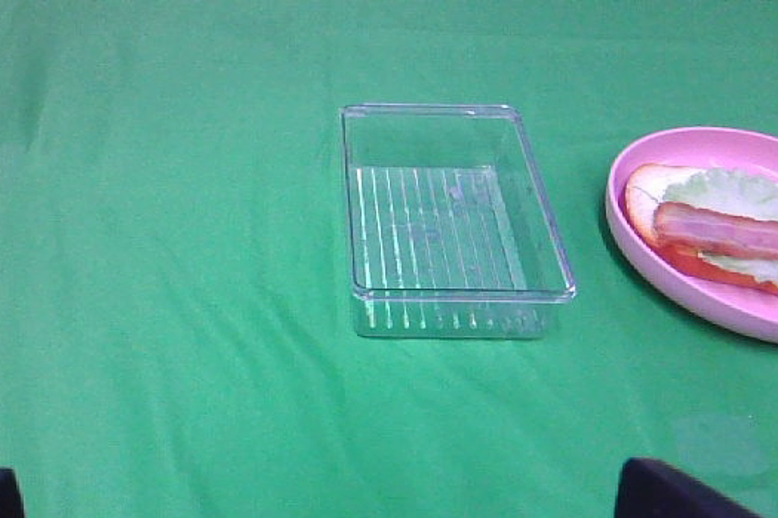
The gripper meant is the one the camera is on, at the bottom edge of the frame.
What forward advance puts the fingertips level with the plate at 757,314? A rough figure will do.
32 cm.
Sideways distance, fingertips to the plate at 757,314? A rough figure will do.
Right 28 cm.
